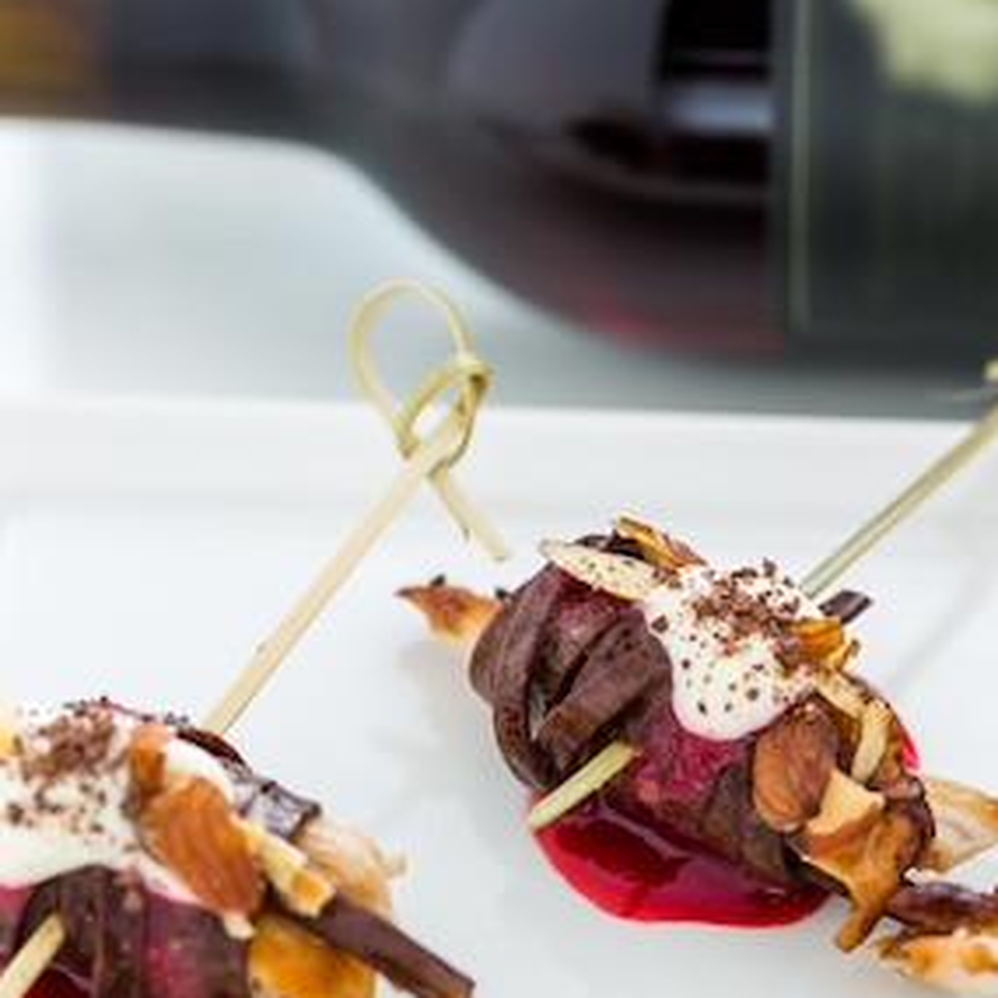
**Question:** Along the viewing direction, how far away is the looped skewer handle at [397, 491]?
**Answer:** Maybe 49.9 centimetres.

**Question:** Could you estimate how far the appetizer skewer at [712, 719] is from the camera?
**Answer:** Looks like 47.9 centimetres.

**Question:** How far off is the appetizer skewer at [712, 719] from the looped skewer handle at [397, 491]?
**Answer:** ~4.1 centimetres

